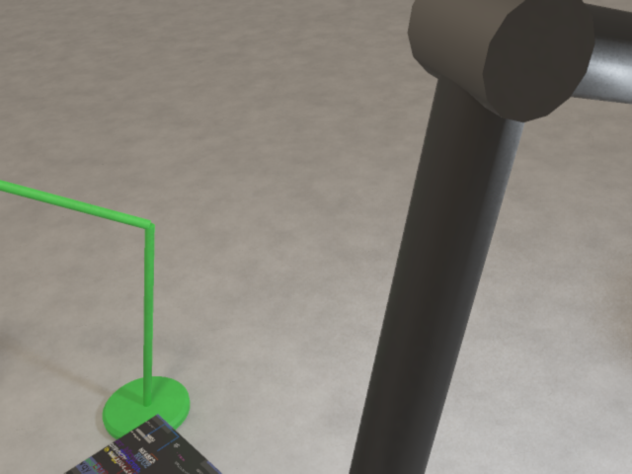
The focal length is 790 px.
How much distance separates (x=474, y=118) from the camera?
20.88 inches

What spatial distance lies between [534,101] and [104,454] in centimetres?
69.4

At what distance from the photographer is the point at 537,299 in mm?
1238

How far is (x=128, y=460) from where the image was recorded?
947 millimetres

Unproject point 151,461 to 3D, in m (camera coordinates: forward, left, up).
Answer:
(0.943, 0.197, -0.269)

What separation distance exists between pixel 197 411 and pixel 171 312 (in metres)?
0.23

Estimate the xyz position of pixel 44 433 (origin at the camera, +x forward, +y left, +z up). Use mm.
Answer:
(1074, 370, -267)

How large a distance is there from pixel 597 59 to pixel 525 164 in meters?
1.09

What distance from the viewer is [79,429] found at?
1076mm

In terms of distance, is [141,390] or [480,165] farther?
[141,390]

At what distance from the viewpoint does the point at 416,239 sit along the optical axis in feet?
1.92

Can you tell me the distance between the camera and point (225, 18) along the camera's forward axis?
2570 mm

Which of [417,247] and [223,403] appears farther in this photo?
[223,403]

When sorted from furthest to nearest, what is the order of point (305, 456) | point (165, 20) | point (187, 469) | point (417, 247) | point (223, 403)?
1. point (165, 20)
2. point (223, 403)
3. point (305, 456)
4. point (187, 469)
5. point (417, 247)

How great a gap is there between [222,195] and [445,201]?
1.07m

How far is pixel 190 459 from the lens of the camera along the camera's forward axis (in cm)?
94.1

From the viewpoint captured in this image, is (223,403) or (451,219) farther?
(223,403)

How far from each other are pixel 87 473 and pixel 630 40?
29.55 inches

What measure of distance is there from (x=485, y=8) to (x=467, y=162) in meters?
0.10

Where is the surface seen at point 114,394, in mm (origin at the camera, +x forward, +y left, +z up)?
(1102, 282, -220)

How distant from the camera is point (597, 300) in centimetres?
122.5

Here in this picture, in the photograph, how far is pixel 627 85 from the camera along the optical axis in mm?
567

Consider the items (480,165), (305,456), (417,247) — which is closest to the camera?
(480,165)
